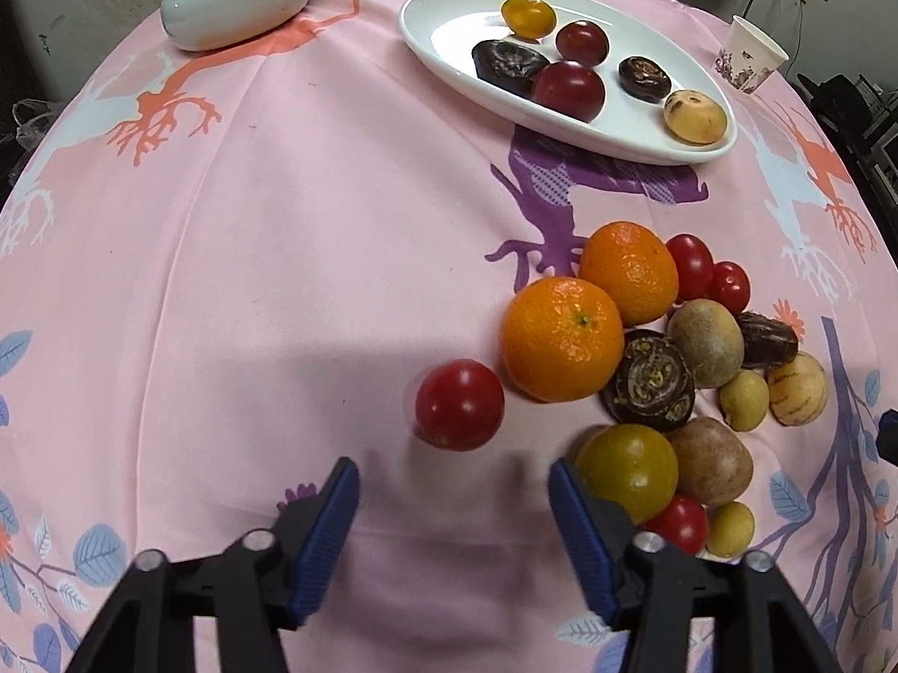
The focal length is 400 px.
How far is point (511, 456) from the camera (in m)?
0.147
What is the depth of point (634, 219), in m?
0.188
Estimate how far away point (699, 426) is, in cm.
13.4
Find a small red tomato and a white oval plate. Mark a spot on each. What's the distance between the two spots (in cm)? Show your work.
Small red tomato: pixel (461, 399), depth ~ 12.8 cm
White oval plate: pixel (637, 134), depth ~ 20.7 cm
Offset in the image plane ~ 19.9 cm
Depth offset = 20.7 - 12.8 = 7.9 cm
Distance = sqrt(offset in the image plane**2 + depth offset**2) = sqrt(19.9**2 + 7.9**2) = 21.4 cm
